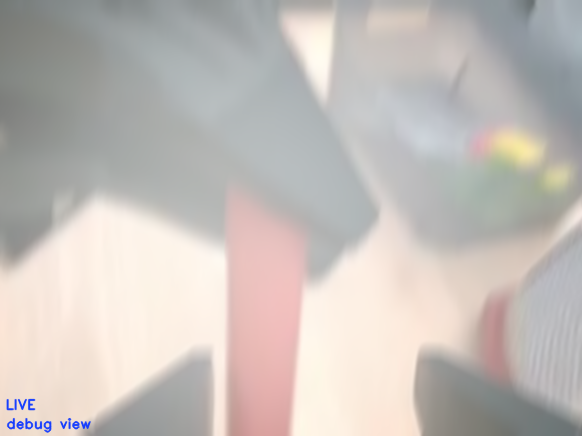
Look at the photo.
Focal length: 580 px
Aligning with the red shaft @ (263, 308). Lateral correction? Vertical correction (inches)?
Left 0.4 inches / up 0.5 inches.
